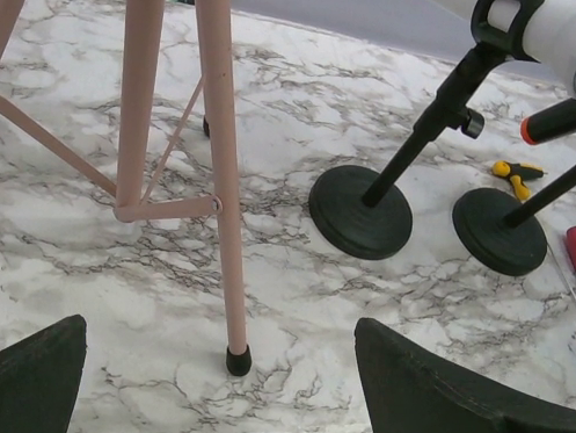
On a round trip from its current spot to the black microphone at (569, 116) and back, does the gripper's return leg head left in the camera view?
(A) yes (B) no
A
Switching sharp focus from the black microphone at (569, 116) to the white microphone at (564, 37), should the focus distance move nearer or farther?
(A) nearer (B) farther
A
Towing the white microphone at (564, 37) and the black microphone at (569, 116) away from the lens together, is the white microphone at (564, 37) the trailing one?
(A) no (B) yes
B
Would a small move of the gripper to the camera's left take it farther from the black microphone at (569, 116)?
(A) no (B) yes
B
